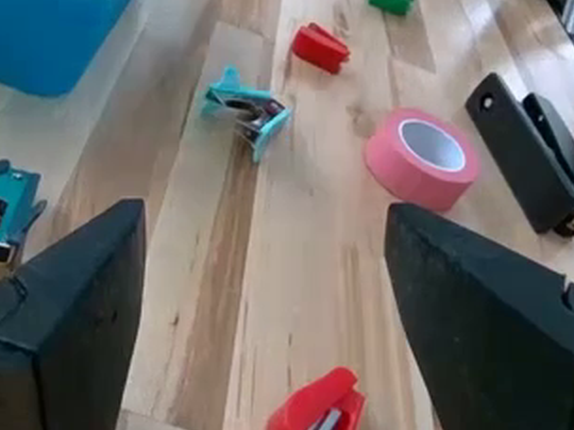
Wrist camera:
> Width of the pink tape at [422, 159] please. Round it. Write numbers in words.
six centimetres
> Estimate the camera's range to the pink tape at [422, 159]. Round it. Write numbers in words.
thirty-four centimetres
